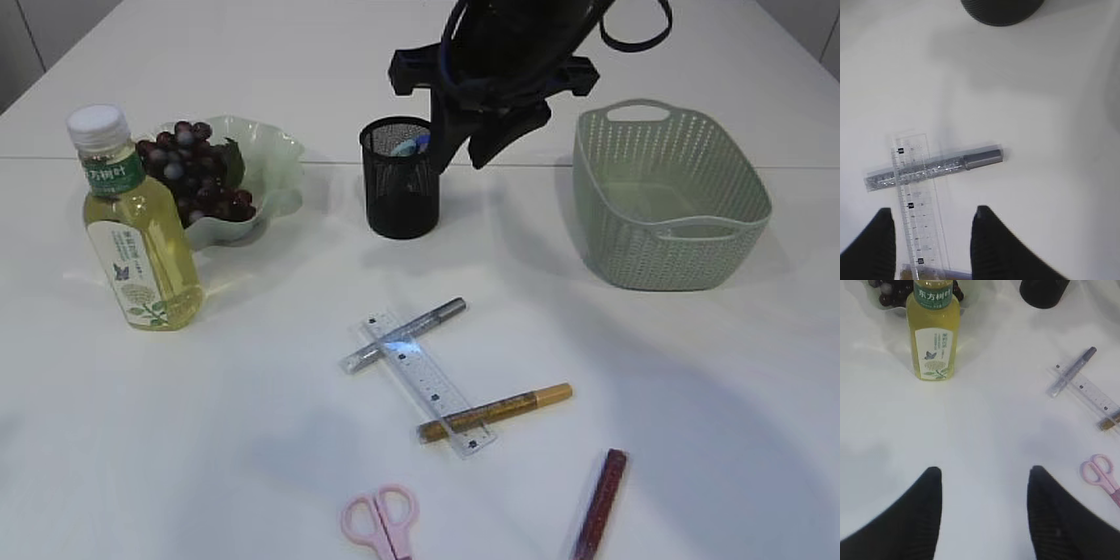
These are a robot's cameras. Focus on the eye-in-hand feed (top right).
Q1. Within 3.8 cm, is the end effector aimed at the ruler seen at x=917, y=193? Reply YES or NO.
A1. NO

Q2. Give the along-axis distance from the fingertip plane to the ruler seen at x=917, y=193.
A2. Approx. 16.4 cm

